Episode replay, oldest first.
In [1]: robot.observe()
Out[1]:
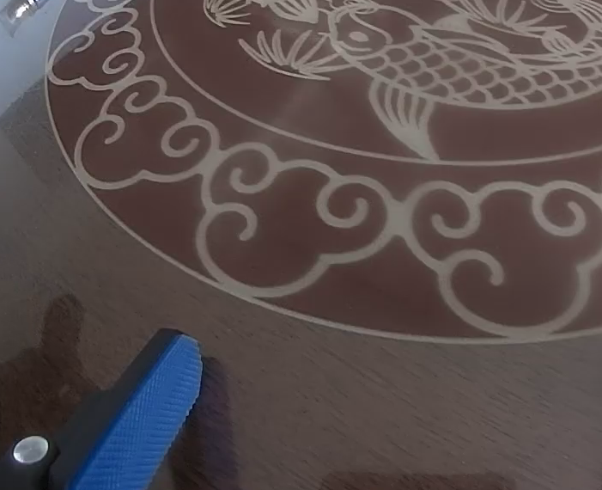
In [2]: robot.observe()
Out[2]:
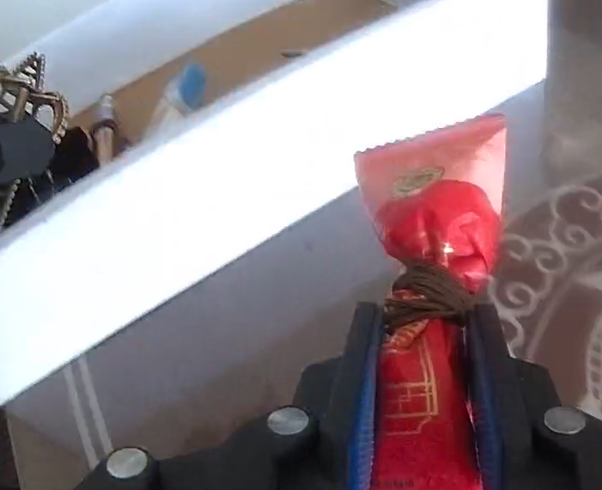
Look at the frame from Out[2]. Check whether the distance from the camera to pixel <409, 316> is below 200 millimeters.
yes

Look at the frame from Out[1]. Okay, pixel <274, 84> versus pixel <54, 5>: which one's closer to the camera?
pixel <274, 84>

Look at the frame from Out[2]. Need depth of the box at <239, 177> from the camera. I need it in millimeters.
roughly 299 millimeters

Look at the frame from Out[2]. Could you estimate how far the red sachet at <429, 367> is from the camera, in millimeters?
roughly 104 millimeters

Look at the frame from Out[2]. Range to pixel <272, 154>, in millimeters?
roughly 300 millimeters

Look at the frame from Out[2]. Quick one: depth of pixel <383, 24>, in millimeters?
roughly 285 millimeters

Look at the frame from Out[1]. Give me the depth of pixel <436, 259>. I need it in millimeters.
roughly 125 millimeters

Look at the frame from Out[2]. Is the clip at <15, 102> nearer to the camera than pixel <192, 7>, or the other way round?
the clip at <15, 102>

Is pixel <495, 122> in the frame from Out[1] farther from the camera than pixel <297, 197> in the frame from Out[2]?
no

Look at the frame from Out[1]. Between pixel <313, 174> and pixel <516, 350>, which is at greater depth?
pixel <313, 174>

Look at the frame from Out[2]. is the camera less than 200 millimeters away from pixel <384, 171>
yes

